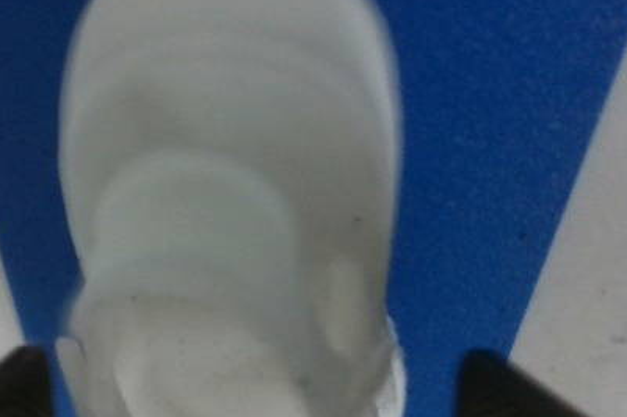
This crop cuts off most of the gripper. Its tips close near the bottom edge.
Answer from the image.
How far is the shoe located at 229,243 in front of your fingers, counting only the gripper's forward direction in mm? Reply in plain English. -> The shoe located at 229,243 is 22 millimetres ahead.
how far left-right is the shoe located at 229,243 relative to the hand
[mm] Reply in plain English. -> Maybe 4 millimetres left.
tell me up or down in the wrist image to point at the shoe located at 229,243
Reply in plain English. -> Up, toward the shoe located at 229,243.
